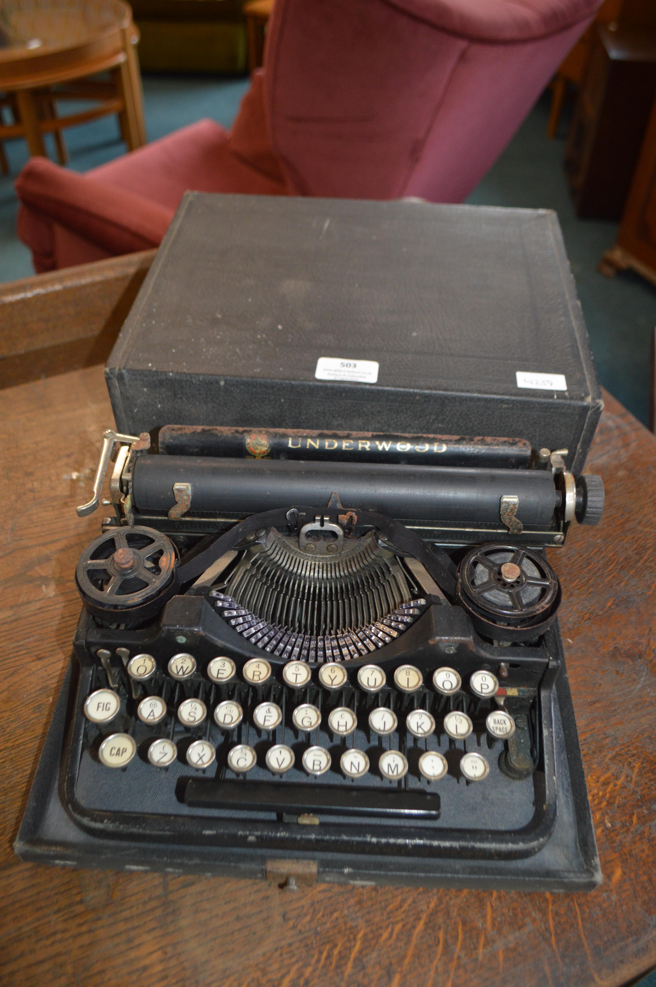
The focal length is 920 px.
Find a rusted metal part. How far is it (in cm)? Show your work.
Position in the image: (342, 446)
Endpoints: (159, 437), (529, 452)
Size in pixels = sqrt((529 - 159)^2 + (452 - 437)^2) = 370 px
Real size: about 21.5 cm
Depth = focal length * real size / size in pixels = 920 * 21.5 / 370 = 53.5 cm
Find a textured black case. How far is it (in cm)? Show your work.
Position in the image: (358, 307)
Endpoints: (129, 315), (583, 331)
Size in pixels = sqrt((583 - 129)^2 + (331 - 315)^2) = 454 px
Real size: about 28.6 cm
Depth = focal length * real size / size in pixels = 920 * 28.6 / 454 = 58.0 cm
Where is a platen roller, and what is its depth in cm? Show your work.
Position in the image: (349, 486)
Endpoints: (133, 480), (559, 495)
Size in pixels = sqrt((559 - 133)^2 + (495 - 480)^2) = 426 px
Real size: about 23.7 cm
Depth = focal length * real size / size in pixels = 920 * 23.7 / 426 = 51.2 cm
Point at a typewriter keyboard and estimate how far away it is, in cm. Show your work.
Position in the image: (312, 730)
Endpoints: (87, 719), (537, 742)
Size in pixels = sqrt((537 - 87)^2 + (742 - 719)^2) = 451 px
Real size: about 23.9 cm
Depth = focal length * real size / size in pixels = 920 * 23.9 / 451 = 48.8 cm
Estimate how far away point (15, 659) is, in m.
0.562
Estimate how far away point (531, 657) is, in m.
0.480
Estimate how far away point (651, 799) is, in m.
0.506
